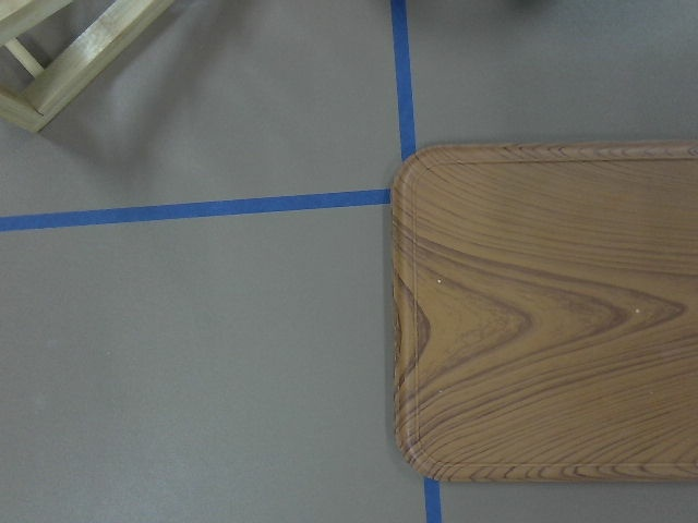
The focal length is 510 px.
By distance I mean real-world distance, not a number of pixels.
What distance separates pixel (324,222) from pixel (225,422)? 14.9 centimeters
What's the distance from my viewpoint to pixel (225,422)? 33.8 centimeters
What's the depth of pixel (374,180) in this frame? 33.8 centimeters
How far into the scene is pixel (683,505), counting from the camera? 32.2 centimeters
